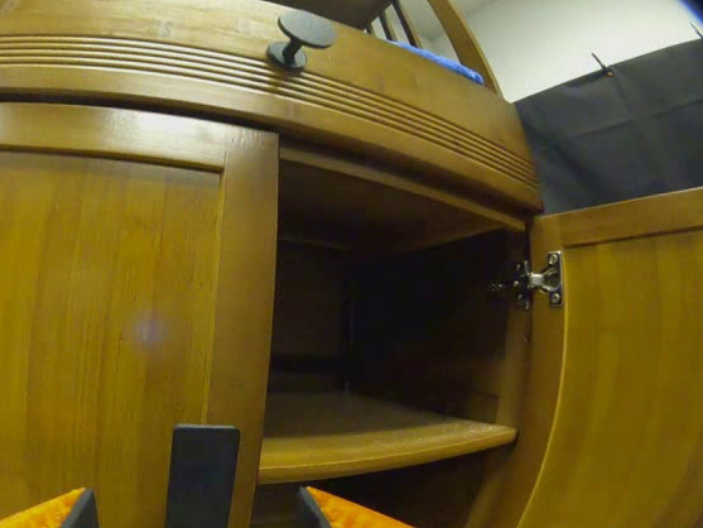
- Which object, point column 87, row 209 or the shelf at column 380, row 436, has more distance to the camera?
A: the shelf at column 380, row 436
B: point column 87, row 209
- A
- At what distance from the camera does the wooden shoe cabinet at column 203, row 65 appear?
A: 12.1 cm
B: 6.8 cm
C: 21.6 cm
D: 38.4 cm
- C
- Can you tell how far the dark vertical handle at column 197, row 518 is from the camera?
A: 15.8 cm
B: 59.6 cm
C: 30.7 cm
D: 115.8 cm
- A
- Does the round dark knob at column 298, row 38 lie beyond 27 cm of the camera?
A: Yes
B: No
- B
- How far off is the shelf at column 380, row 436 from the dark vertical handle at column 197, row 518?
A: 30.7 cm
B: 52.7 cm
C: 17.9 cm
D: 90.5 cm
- C
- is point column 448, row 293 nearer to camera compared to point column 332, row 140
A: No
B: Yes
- A
